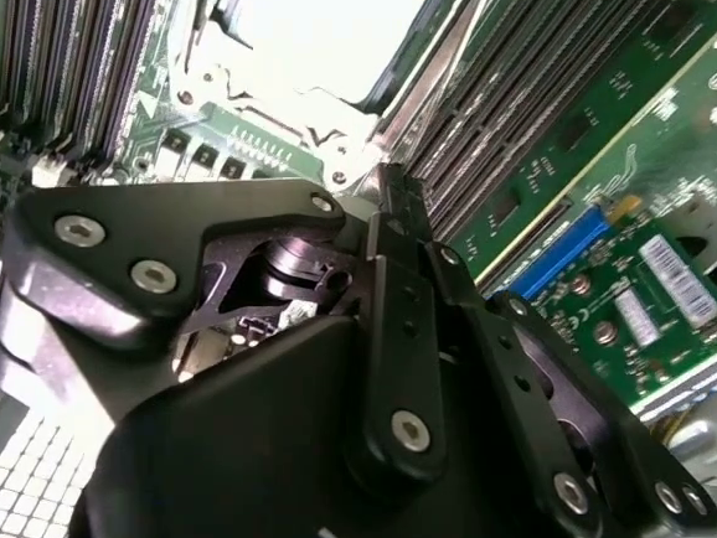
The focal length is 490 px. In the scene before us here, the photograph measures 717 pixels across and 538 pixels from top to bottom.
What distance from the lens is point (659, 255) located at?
5.74 inches

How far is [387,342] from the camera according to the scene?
0.269 feet

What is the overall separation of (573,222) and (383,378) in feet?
0.444

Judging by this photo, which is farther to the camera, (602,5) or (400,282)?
(602,5)

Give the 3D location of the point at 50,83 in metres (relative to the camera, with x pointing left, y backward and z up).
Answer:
(0.097, -0.152, 0.058)

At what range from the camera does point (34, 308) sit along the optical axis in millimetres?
69

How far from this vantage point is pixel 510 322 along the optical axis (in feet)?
0.360

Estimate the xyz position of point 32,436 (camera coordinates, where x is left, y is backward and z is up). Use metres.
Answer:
(0.117, -0.171, -0.060)

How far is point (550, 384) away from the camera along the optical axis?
11.6 cm

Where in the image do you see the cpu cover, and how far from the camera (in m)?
(211, 66), 0.145 m

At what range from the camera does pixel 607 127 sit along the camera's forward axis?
0.131 m

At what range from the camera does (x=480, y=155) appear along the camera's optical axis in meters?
0.163

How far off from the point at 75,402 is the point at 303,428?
3.4 cm

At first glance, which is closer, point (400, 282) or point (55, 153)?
point (400, 282)

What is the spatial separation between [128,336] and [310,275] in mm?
56

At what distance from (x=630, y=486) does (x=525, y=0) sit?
0.402ft

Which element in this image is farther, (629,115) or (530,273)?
(530,273)

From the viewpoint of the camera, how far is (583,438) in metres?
0.107
